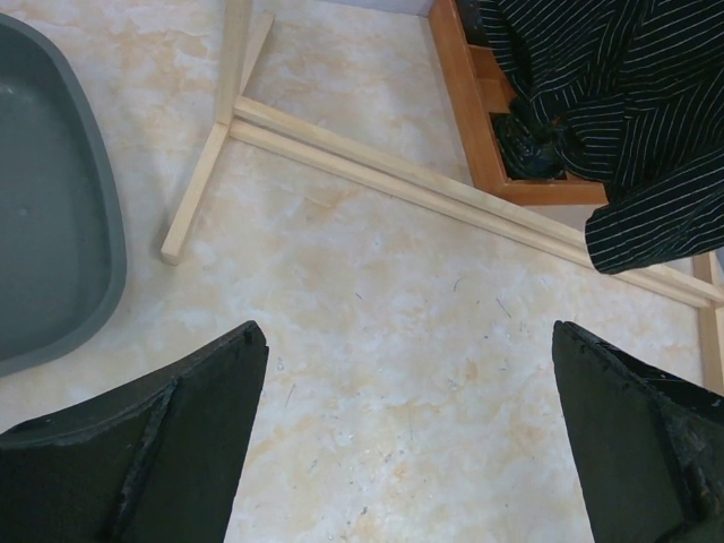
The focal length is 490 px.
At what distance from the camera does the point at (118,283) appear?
About 12.9 inches.

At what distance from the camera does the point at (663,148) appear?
About 9.0 inches.

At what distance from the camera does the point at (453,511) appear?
About 15.8 inches.

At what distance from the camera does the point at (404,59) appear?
About 21.9 inches.

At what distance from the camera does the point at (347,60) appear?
About 20.9 inches.

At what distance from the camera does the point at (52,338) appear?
About 13.9 inches.

